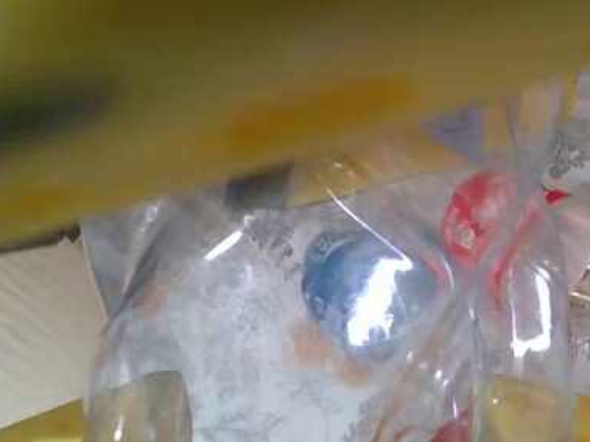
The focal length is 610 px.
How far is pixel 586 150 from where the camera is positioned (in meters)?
0.346

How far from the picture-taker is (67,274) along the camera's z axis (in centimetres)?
47.1

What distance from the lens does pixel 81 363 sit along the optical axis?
18.41 inches

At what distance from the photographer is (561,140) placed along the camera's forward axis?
360 mm

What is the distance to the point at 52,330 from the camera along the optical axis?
1.477 feet

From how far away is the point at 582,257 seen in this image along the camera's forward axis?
298mm

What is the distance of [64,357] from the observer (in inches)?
17.96

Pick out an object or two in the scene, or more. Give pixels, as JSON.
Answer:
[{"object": "crumpled clear plastic bottle", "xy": [288, 312]}]
